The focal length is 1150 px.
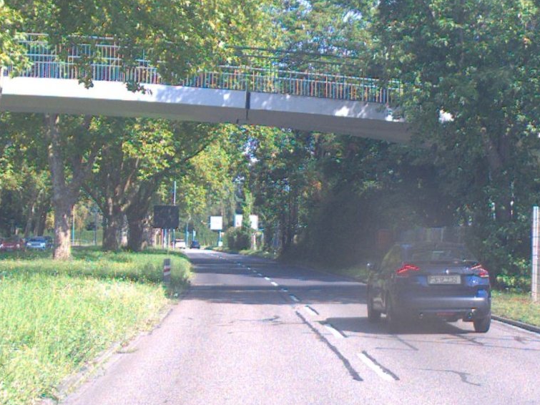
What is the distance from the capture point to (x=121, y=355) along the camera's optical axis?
16.0 meters

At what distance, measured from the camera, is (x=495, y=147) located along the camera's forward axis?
29.5 meters

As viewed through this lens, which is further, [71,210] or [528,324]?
[71,210]

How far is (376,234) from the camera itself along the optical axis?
175 ft

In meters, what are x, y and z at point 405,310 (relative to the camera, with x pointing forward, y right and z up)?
(19.11, 2.25, -1.72)

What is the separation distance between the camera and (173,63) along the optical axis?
2891 cm

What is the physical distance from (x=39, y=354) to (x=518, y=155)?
19.1 meters

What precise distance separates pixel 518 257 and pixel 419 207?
27.1 meters

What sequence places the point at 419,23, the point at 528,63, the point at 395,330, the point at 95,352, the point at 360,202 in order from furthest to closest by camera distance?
the point at 360,202, the point at 419,23, the point at 528,63, the point at 395,330, the point at 95,352

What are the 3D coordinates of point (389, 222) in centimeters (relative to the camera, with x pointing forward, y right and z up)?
(5583, 580, -93)

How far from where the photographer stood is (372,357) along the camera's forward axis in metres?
15.6

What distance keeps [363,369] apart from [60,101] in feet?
71.5

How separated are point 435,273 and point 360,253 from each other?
3587 centimetres

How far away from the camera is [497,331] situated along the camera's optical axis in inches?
771

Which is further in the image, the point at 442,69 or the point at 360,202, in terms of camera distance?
the point at 360,202

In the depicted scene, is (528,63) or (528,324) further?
(528,63)

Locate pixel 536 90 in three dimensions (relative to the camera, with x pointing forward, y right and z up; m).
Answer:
(27.06, 6.23, 2.50)

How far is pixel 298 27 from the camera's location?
7449 centimetres

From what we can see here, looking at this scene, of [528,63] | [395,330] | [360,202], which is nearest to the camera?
[395,330]

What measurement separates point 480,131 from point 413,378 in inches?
622

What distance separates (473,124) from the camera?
2827 centimetres

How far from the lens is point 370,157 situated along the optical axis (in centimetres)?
5163

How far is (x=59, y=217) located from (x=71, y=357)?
3542cm
